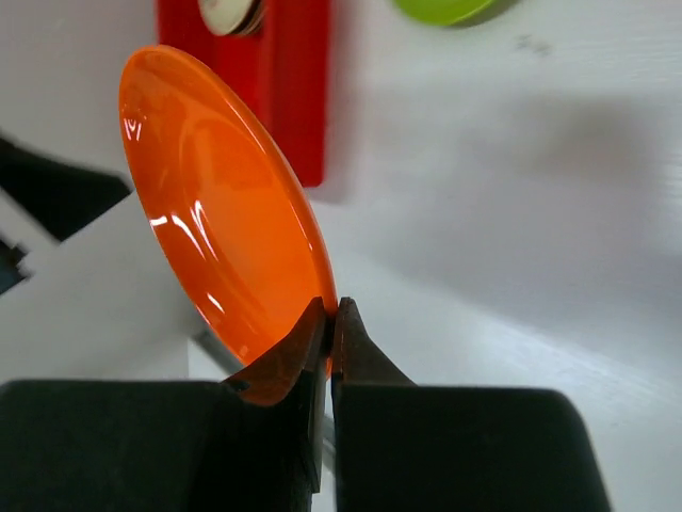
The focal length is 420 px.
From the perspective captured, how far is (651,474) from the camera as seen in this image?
0.806 ft

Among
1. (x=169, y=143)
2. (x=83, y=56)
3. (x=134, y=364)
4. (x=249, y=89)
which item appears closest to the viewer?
(x=169, y=143)

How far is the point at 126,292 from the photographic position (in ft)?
2.348

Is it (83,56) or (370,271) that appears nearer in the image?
(370,271)

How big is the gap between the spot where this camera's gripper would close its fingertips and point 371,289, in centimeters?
26.3

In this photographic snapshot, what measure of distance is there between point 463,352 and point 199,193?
0.782 feet

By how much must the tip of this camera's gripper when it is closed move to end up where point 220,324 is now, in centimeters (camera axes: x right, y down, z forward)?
(-6.5, 2.0, 7.6)

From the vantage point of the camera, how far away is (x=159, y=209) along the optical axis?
223 mm

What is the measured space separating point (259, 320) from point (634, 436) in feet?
0.768

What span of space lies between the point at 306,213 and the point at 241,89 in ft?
1.590

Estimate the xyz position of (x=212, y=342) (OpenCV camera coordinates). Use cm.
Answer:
(-25.6, 16.7, 77.6)

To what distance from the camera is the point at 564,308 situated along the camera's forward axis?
27.2 cm

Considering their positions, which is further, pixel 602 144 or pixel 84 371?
pixel 84 371

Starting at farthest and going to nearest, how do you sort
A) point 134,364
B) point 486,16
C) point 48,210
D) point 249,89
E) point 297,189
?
point 134,364 > point 249,89 > point 486,16 > point 48,210 > point 297,189

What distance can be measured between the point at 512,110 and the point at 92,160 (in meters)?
0.623

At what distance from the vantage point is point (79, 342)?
2.259 ft

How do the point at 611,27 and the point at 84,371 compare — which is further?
the point at 84,371

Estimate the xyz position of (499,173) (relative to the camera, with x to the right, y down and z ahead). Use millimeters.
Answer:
(105, -56, 295)

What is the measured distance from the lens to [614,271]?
0.811ft

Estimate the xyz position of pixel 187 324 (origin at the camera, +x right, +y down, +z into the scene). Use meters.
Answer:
(-0.313, 0.137, 0.798)

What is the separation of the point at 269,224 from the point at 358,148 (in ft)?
0.796

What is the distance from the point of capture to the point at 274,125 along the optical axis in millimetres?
377

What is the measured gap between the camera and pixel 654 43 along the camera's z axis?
0.219 m

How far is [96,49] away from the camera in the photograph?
61.0 cm

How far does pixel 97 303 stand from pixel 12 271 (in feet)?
1.965

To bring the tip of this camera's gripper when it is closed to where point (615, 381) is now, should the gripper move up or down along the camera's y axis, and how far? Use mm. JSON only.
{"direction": "down", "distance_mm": 60}

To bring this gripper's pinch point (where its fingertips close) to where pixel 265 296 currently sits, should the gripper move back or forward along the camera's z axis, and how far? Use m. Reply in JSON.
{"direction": "forward", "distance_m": 0.049}
